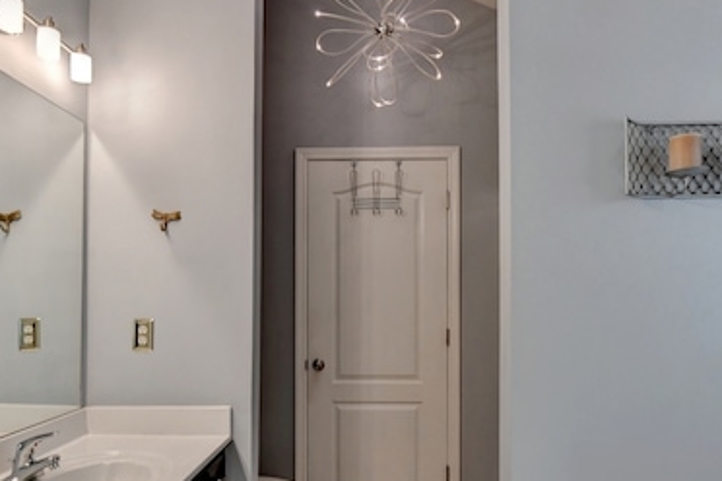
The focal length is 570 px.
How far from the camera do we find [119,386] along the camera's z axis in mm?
2027

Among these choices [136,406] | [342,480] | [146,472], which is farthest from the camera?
[342,480]

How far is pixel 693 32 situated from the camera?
1.80m

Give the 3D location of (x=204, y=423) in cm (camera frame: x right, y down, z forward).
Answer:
(-58, 68, 200)

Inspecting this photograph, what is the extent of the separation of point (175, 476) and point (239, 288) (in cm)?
76

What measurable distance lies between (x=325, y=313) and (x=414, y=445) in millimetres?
897

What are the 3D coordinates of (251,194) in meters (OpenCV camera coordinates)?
(-0.42, -0.16, 2.14)

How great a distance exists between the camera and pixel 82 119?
2112 millimetres

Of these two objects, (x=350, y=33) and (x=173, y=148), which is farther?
(x=350, y=33)

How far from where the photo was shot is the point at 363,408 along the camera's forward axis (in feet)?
10.5

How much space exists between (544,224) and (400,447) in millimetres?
1911

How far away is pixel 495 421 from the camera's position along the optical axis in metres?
3.22

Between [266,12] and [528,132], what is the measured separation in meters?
2.16

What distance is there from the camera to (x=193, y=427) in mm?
1997

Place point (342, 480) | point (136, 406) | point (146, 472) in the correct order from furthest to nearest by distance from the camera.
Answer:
point (342, 480) → point (136, 406) → point (146, 472)

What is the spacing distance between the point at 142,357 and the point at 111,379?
14 cm

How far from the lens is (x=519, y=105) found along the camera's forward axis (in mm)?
1770

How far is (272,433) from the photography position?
3128 mm

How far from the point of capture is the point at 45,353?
1.81 meters

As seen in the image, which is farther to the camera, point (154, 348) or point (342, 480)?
point (342, 480)

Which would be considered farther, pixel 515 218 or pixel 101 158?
pixel 101 158

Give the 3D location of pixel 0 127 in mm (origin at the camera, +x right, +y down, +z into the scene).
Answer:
(-1091, -342, 1661)

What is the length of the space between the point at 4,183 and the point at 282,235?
171 cm
